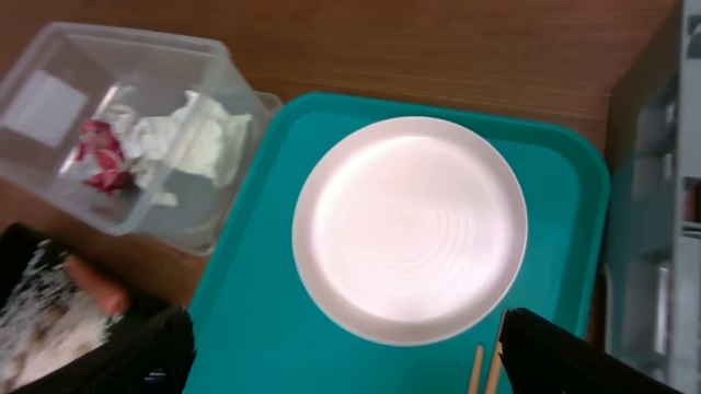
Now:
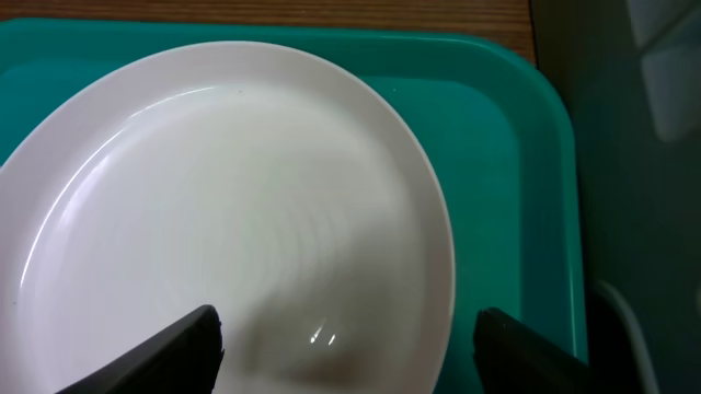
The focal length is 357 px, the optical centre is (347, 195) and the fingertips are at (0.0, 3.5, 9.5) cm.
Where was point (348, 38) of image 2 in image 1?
[484, 119]
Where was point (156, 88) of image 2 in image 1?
[382, 136]
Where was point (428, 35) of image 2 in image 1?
[533, 122]
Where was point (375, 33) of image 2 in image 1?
[501, 118]
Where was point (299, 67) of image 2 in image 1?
[453, 132]
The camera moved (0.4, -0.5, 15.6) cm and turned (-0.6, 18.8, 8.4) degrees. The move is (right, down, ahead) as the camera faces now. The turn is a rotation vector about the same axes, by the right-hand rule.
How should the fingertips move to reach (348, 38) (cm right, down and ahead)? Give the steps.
In image 1: (484, 119)
Lens distortion: small
Corrected for the turn = (484, 119) rotated by (0.6, -18.8, -8.4) degrees = (349, 110)
Disparity in y = 110 - 38 = 72 px
Pixels from centre = 110 - 195 = -85 px
Depth = (focal length * move down - pixels from centre * move ahead) / disparity = (357 * (-0.5) - (-85) * 15.6) / 72 = (-178.5 - (-1326)) / 72 = 1147.5 / 72 = 15.9 cm
Right of the camera = (x - centre x) * depth / focal length = (348 - 347) * 15.9 / 357 = 0.0 cm
Down from the camera = (y - centre y) * depth / focal length = (38 - 195) * 15.9 / 357 = -7.0 cm
From the fingertips = (right, down, depth) - fingertips = (0.0, -7.0, 15.9) - (0.0, 3.5, 9.5) = (0.0, -10.5, 6.4) cm
Between the fingers? no
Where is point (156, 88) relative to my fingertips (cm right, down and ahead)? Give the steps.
In image 1: (382, 136)
Lens distortion: small
Corrected for the turn = (382, 136) rotated by (0.6, -18.8, -8.4) degrees = (254, 135)
Disparity in x = 254 - 156 = 98 px
Pixels from centre = 254 - 347 = -93 px
Depth = (focal length * move right - pixels from centre * move ahead) / disparity = (357 * 0.4 - (-93) * 15.6) / 98 = (142.8 - (-1450.8)) / 98 = 1593.6 / 98 = 16.3 cm
Right of the camera = (x - centre x) * depth / focal length = (156 - 347) * 16.3 / 357 = -8.7 cm
Down from the camera = (y - centre y) * depth / focal length = (88 - 195) * 16.3 / 357 = -4.9 cm
From the fingertips = (right, down, depth) - fingertips = (-8.7, -4.9, 16.3) - (0.0, 3.5, 9.5) = (-8.7, -8.4, 6.8) cm
Between the fingers? no
